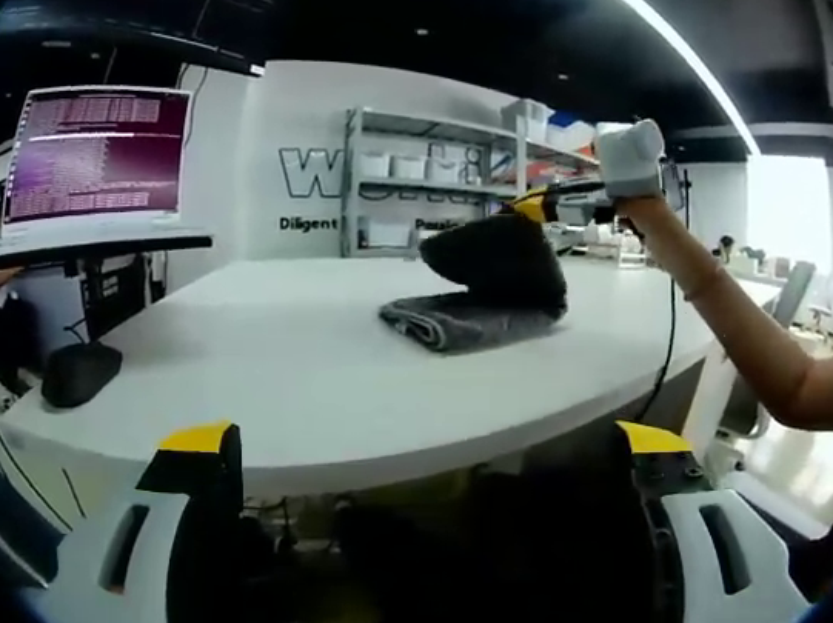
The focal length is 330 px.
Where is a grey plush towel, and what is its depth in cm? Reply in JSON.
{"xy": [451, 322], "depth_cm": 32.6}
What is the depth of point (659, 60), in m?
2.095
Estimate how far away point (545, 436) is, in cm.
20.4
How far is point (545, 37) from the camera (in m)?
2.202
